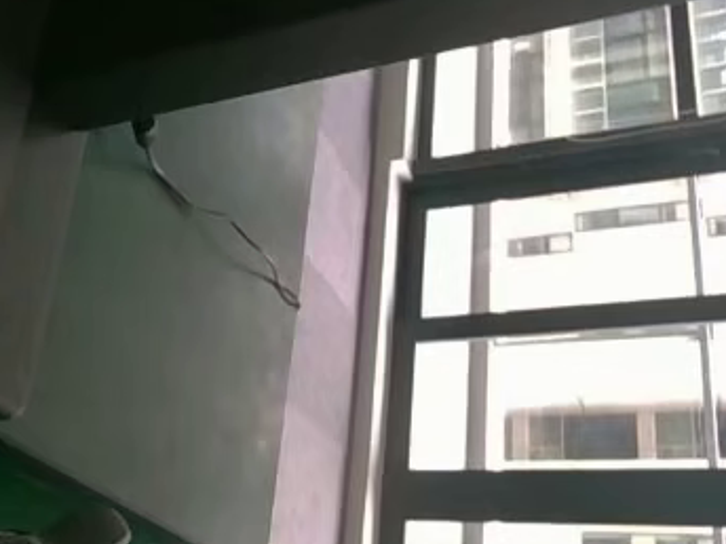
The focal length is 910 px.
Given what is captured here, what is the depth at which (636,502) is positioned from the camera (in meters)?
2.300

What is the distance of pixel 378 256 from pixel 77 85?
85.52 inches

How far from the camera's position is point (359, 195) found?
8.520ft

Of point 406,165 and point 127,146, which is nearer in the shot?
point 127,146

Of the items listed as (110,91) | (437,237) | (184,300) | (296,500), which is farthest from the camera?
(437,237)

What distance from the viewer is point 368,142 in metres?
2.681

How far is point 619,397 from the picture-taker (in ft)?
8.099

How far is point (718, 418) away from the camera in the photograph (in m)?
2.373

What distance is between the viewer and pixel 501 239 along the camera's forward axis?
9.061 feet

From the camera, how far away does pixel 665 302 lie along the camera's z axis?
252.9 centimetres

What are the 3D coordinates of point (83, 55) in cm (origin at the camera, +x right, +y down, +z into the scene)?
(-12.2, -9.4, 39.0)

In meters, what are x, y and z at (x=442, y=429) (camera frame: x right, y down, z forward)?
(0.213, 0.443, 2.576)

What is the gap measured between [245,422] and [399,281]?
81.08 inches

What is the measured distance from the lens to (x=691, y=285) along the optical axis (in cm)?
253.1

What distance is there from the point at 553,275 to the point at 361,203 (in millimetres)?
577

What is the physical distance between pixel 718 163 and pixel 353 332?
1069mm

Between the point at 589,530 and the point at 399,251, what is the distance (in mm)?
919

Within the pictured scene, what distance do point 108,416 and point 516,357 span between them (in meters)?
2.206

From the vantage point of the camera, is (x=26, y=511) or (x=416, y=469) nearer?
(x=26, y=511)

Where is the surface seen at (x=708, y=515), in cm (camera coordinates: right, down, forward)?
(80.8, 58.4, 224.8)

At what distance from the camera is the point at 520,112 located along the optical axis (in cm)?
289.8

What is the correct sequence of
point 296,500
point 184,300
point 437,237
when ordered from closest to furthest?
point 184,300, point 296,500, point 437,237

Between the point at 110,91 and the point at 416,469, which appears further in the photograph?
the point at 416,469
